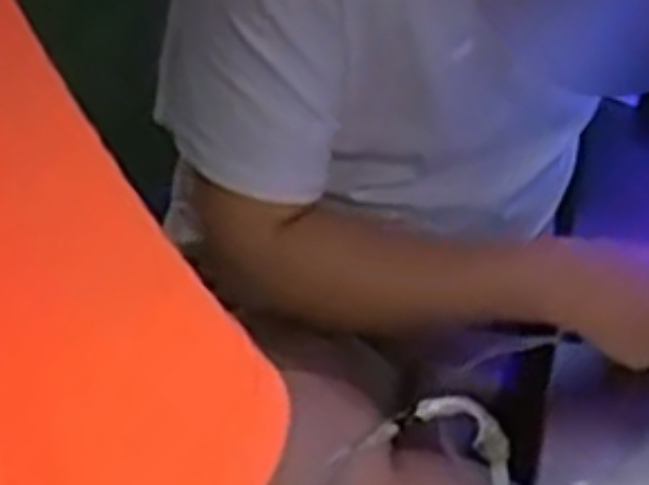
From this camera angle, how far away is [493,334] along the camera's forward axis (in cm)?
105.2

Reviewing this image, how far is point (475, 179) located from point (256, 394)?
30.09 inches

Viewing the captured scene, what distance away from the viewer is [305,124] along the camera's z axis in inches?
37.21

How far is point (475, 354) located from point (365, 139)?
0.641 feet

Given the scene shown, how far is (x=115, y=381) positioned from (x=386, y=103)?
2.491ft

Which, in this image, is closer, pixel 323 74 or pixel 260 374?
pixel 260 374

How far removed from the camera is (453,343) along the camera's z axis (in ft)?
3.53

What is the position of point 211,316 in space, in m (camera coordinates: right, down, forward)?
(-0.027, 0.018, 0.311)

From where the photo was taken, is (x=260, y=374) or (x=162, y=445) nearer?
(x=162, y=445)

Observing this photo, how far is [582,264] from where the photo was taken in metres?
1.00

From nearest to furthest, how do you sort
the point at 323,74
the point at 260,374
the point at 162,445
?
the point at 162,445
the point at 260,374
the point at 323,74

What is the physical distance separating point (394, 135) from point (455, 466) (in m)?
0.26

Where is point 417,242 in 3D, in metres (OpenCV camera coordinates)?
(0.076, 0.000, 1.082)

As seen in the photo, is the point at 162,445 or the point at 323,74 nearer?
the point at 162,445

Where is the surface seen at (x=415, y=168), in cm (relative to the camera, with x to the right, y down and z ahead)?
(7.1, -5.8, 104.7)

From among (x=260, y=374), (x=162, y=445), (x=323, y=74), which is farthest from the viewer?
(x=323, y=74)

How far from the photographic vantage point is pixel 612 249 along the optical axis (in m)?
0.99

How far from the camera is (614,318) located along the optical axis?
3.246 ft

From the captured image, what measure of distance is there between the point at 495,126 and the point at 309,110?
169mm

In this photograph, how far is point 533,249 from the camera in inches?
40.34

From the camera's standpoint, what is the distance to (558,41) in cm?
139.4

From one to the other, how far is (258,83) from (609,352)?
1.084ft

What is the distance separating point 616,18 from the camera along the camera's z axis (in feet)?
4.30
